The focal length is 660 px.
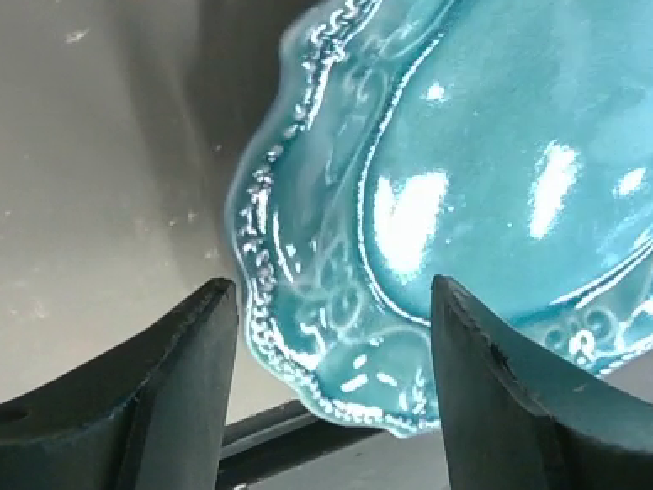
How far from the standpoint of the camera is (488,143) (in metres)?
0.169

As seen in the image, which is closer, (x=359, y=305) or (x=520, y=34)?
(x=520, y=34)

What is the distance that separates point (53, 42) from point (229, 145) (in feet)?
0.145

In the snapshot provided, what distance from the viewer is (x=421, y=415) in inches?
8.38

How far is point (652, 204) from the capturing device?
210 mm

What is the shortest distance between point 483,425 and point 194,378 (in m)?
0.046

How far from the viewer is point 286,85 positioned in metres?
0.122

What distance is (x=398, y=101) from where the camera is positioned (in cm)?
14.9

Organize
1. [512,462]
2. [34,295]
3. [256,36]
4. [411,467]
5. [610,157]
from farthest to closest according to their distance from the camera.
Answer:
[411,467]
[610,157]
[34,295]
[256,36]
[512,462]

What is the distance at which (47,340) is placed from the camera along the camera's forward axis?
0.563ft

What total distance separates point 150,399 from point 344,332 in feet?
0.321

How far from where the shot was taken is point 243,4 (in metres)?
0.131

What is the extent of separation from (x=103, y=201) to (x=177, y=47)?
0.133 feet

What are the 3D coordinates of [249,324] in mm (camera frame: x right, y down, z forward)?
(-18, 18, 156)

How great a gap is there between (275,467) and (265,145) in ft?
0.527

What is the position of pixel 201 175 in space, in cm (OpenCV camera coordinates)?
(-3.0, -1.6, 15.5)

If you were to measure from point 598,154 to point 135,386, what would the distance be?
5.88 inches

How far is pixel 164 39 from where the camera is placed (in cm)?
13.0

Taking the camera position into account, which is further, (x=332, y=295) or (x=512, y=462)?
(x=332, y=295)

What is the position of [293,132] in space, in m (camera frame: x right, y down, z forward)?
(-0.006, -0.022, 0.128)

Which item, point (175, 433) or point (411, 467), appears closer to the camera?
point (175, 433)

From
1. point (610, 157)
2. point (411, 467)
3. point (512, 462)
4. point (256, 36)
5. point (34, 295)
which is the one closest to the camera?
point (512, 462)

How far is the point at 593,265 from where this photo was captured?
0.724 feet
